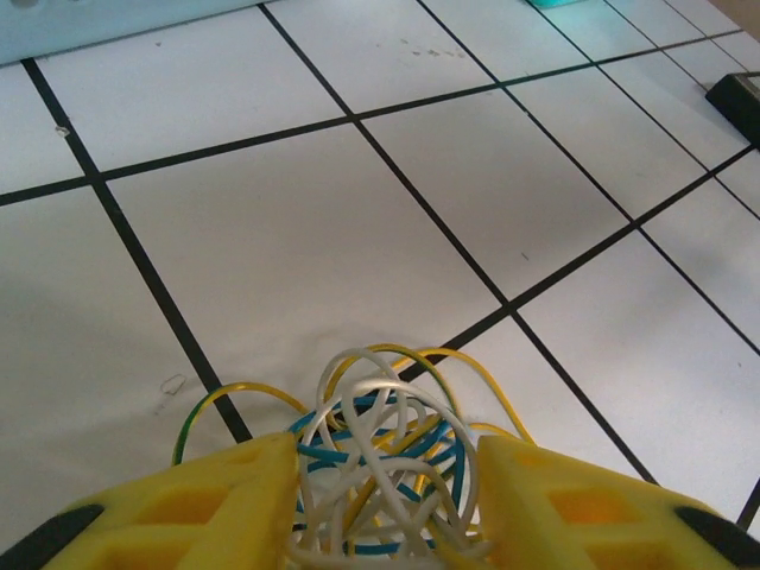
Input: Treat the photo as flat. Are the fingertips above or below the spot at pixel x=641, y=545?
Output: above
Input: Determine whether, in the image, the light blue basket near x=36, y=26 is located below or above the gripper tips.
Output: above
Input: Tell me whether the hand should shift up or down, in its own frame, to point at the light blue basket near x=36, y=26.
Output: up
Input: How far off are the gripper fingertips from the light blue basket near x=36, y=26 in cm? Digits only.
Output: 16.6
